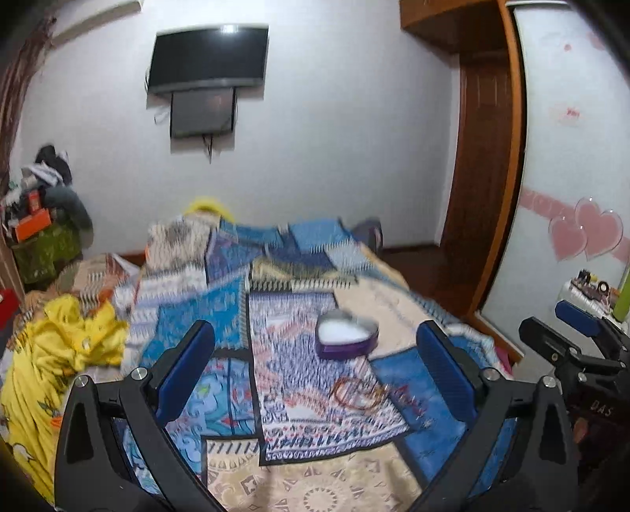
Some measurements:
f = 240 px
What's the camera's distance to the point at (422, 235) in meters? Format: JSON
Answer:
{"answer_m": 2.17}
Does the camera see the point at (470, 147) from a shorter distance than the point at (321, 65)? Format: JSON
Answer:
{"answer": false}
What is the true 3D distance from the point at (482, 77) to the point at (504, 163) in meters? Format: JSON
Answer:
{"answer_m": 0.81}
Tell me the distance from the camera to the point at (357, 311). Report lengths in meters. Format: JSON
Answer:
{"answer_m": 0.44}
The point at (321, 65) and the point at (259, 137): distance in meters? Format: JSON
Answer:
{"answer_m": 0.66}
Tell me how far it is between the point at (357, 311) and the point at (470, 147). Report lengths in meters. Format: JSON
Answer:
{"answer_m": 2.01}
